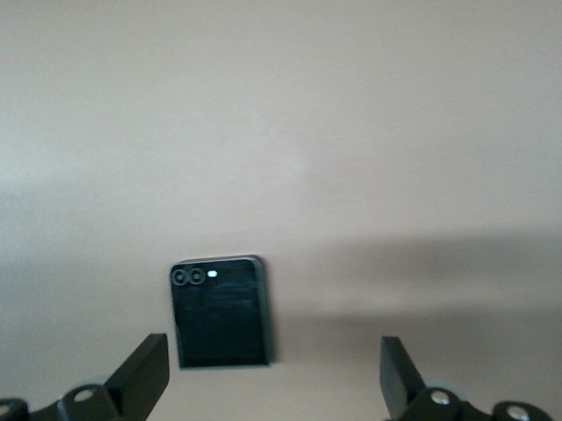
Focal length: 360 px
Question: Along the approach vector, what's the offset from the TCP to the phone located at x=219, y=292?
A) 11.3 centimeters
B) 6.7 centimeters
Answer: A)

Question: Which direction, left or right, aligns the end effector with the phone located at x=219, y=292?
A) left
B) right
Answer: A)

